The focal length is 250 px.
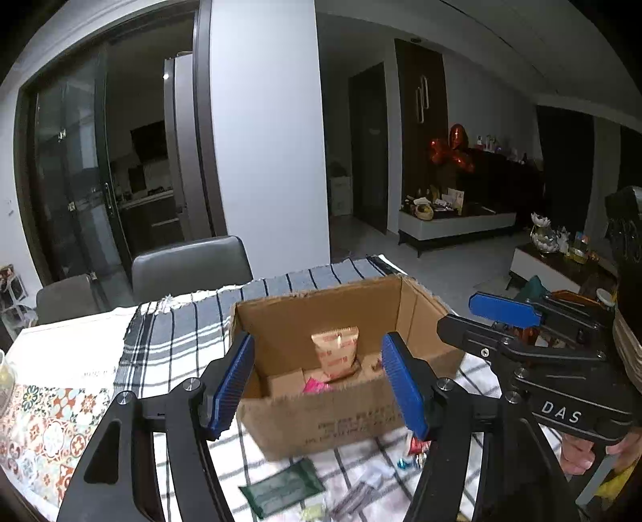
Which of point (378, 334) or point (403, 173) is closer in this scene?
point (378, 334)

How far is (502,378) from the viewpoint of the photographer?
8.2cm

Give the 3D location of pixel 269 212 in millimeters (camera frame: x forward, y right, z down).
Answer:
(1334, -270, -338)

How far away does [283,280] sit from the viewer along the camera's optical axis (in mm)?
635

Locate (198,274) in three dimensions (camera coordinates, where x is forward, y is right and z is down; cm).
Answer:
(63.3, -33.6, 0.5)

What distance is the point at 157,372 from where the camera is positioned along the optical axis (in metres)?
0.361

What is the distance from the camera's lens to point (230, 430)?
277 millimetres

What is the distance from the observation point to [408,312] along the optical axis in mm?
330

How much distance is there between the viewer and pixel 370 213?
3.184m

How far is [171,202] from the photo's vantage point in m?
2.715

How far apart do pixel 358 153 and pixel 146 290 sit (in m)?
3.187

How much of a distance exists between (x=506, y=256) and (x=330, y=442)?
299.9cm

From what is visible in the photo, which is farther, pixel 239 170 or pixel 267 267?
pixel 267 267

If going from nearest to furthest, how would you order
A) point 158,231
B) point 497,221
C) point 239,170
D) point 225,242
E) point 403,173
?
point 225,242
point 239,170
point 403,173
point 497,221
point 158,231

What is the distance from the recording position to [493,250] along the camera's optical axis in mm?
2400

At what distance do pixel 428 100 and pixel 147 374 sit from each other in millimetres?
2907

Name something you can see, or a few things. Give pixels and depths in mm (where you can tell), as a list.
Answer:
- dark green packet [281, 490]
- patterned cloth [44, 426]
- open cardboard box [333, 422]: 204 mm
- tan snack packet [336, 353]: 325 mm
- pink packet [315, 386]

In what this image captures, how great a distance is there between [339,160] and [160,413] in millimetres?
3772
